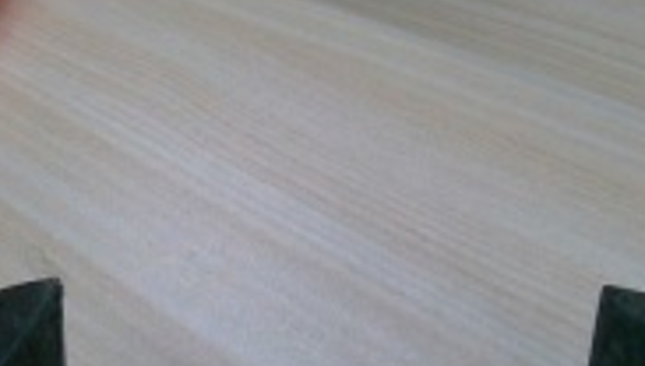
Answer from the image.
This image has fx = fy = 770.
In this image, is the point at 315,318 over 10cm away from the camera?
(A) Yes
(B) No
(A) Yes
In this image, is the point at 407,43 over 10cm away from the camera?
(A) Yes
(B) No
(A) Yes
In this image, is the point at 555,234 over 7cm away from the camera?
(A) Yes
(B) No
(A) Yes
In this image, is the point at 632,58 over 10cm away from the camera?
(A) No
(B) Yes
(B) Yes
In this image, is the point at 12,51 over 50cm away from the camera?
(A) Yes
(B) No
(B) No
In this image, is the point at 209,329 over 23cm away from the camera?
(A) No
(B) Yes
(A) No
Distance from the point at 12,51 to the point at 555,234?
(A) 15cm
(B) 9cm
(A) 15cm
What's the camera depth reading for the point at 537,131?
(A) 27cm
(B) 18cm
(B) 18cm
